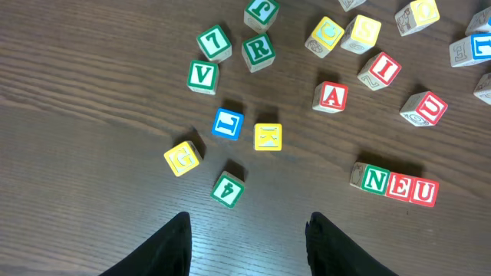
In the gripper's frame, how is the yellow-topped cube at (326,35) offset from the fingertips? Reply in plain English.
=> Measured from the fingertips in the gripper frame, the yellow-topped cube at (326,35) lies 90 mm to the right, 53 mm up and 235 mm forward.
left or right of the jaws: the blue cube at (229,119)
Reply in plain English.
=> The blue cube at (229,119)? left.
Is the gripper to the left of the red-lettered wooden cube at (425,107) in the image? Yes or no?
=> Yes
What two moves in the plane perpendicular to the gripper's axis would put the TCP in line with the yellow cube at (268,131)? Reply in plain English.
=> Aligning the claw with the yellow cube at (268,131) in the gripper's own frame takes 25 mm to the right and 44 mm down.
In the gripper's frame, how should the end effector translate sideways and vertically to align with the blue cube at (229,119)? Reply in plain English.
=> Aligning the claw with the blue cube at (229,119) in the gripper frame takes 20 mm to the left and 32 mm down.
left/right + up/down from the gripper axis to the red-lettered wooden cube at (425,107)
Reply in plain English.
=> To center the red-lettered wooden cube at (425,107) on the tool axis, the gripper moves 208 mm to the right and 22 mm down.
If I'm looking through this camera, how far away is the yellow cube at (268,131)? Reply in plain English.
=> The camera is 279 mm from the yellow cube at (268,131).
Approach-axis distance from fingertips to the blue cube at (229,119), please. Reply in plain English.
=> 188 mm along the approach axis.
